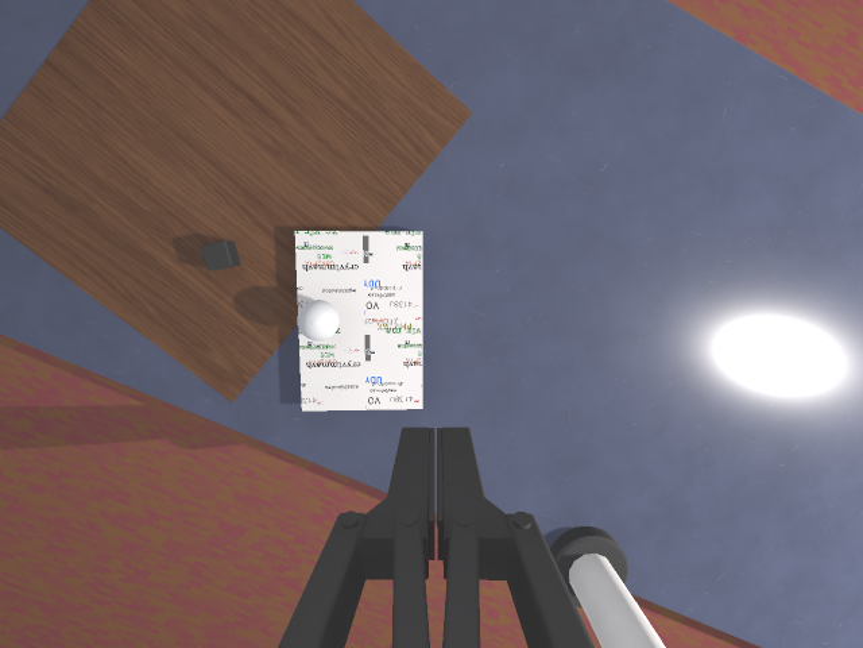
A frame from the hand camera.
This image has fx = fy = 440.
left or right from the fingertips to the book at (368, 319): Left
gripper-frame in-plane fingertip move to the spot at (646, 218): 23 centimetres right / 2 centimetres up
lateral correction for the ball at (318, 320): 11 centimetres left
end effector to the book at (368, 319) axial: 29 centimetres
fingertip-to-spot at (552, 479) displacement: 13 centimetres right / 26 centimetres down / 27 centimetres forward
